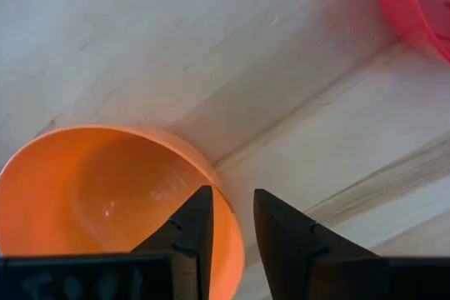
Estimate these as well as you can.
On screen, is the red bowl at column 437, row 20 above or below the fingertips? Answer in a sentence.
In the camera image, the red bowl at column 437, row 20 is above the fingertips.
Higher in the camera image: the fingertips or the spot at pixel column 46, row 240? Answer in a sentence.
The fingertips are higher in the camera image.
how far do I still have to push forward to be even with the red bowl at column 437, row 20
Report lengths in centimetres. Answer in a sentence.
The forward offset of the red bowl at column 437, row 20 from the gripper's fingertips along the approach axis is 3.6 cm.
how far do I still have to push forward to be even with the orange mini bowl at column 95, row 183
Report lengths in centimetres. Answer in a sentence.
The forward offset of the orange mini bowl at column 95, row 183 from the gripper's fingertips along the approach axis is 4.8 cm.
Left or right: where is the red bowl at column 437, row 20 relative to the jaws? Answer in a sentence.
With respect to the fingers, the red bowl at column 437, row 20 is located on the right.
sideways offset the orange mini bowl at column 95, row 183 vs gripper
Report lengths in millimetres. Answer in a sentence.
Measured left/right from the fingertips, the orange mini bowl at column 95, row 183 sits 80 mm left.
